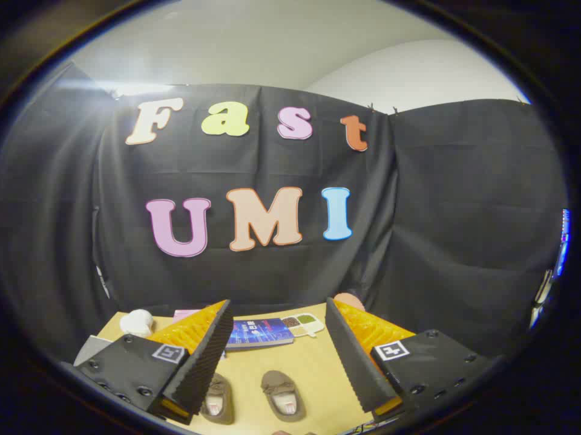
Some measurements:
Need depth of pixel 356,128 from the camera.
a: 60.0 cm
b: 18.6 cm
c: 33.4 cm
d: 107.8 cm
d
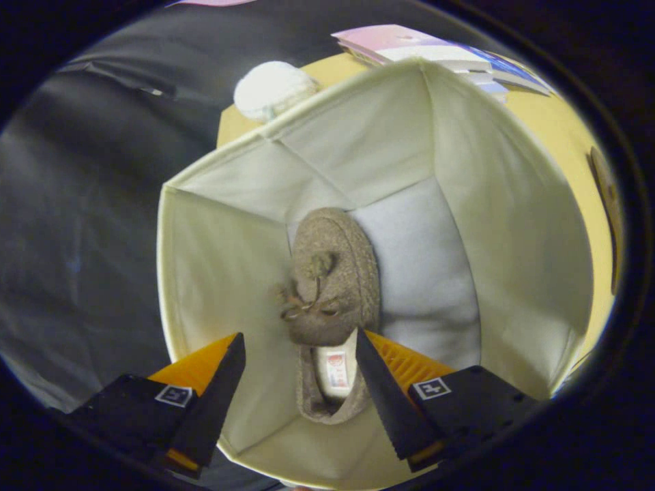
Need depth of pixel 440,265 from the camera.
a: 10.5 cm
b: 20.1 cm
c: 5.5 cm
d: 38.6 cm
b
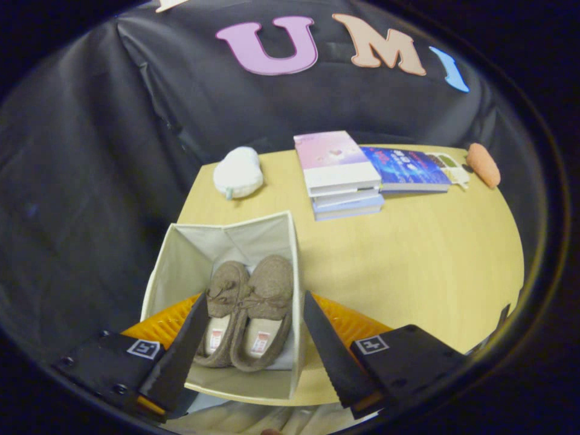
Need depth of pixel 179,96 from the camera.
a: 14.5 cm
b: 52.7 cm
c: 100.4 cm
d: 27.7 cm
b
